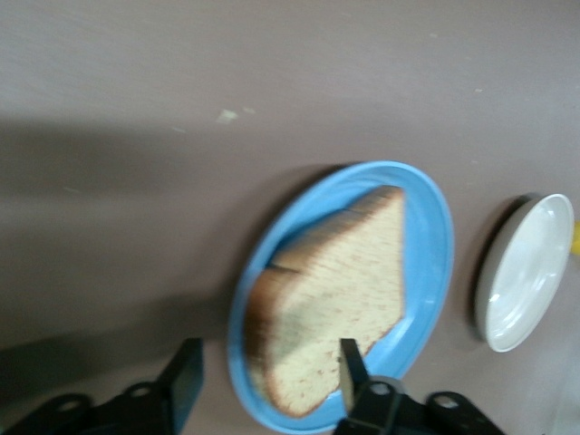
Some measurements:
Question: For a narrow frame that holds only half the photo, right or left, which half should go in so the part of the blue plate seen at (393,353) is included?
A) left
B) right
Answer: B

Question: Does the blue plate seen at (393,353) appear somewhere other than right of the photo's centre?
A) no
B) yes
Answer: A

